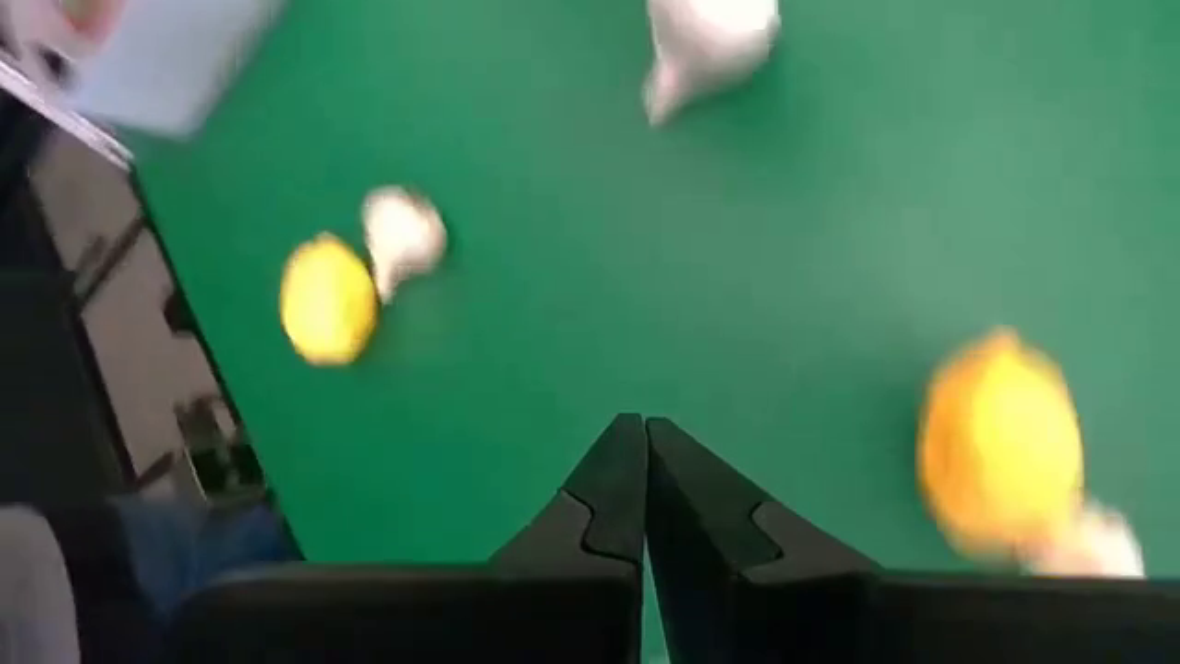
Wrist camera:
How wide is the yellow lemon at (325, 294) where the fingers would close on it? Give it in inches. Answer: Maybe 2.1in.
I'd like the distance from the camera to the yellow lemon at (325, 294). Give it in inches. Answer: 13.4in or so.
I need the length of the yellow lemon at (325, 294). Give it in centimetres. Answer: That's around 7.8cm.
